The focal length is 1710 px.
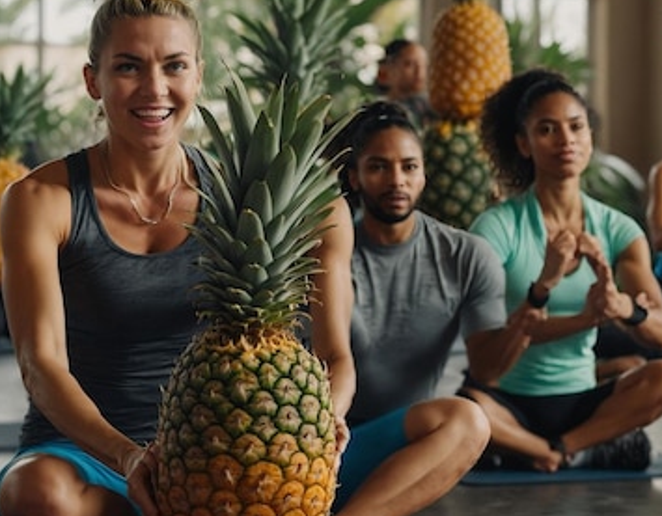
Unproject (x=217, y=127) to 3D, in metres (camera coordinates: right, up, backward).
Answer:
(-0.19, 0.22, -2.87)

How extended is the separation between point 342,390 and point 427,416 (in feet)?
1.08

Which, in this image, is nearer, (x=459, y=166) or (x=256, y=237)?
(x=256, y=237)

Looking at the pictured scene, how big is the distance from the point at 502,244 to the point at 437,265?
40cm

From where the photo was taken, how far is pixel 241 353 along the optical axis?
285 cm

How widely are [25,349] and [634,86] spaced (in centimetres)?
1304

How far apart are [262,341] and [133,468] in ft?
0.99

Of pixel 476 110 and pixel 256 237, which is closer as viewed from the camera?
pixel 256 237

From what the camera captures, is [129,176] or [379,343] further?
[379,343]

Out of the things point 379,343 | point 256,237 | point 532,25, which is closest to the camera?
point 256,237

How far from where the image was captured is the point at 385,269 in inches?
173

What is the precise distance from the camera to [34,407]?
326cm

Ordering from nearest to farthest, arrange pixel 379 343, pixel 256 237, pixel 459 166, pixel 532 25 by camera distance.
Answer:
pixel 256 237, pixel 379 343, pixel 459 166, pixel 532 25

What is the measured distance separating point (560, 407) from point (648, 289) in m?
0.43

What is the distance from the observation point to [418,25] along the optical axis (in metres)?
15.1

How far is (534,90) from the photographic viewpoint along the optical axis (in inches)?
190

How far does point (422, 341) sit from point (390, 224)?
31 centimetres

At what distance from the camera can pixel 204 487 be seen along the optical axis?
280cm

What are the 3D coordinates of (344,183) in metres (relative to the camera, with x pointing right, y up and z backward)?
(0.04, 0.20, -4.68)

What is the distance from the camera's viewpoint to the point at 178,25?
3144 millimetres

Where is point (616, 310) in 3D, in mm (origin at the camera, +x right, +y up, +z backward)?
(728, -133, -4359)

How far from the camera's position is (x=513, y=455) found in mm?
4853

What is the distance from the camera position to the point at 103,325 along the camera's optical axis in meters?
3.21
